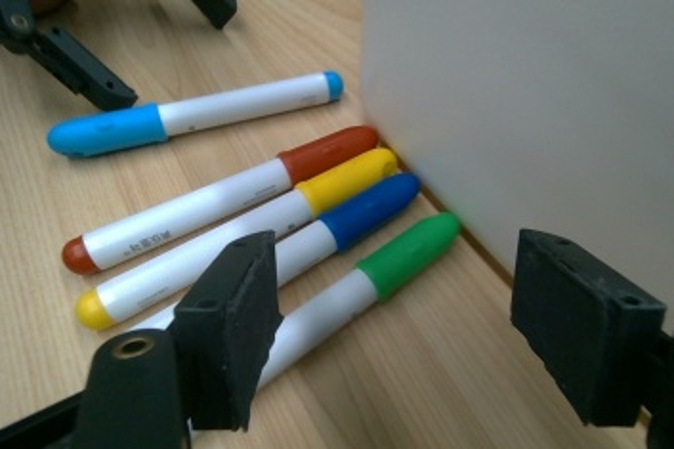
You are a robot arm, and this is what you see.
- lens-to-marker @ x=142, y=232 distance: 16 centimeters
